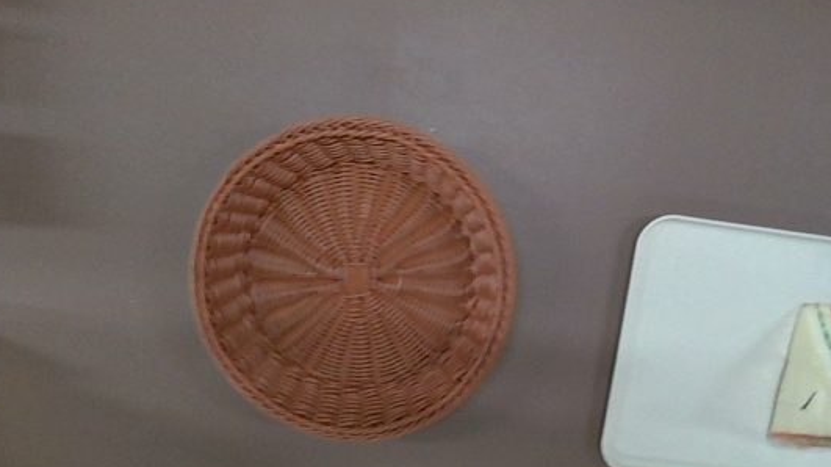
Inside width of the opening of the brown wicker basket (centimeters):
27.5 centimetres
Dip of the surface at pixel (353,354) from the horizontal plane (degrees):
1 degree
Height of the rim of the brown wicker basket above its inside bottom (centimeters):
4.3 centimetres
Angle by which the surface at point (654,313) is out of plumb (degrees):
89 degrees
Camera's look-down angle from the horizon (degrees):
85 degrees
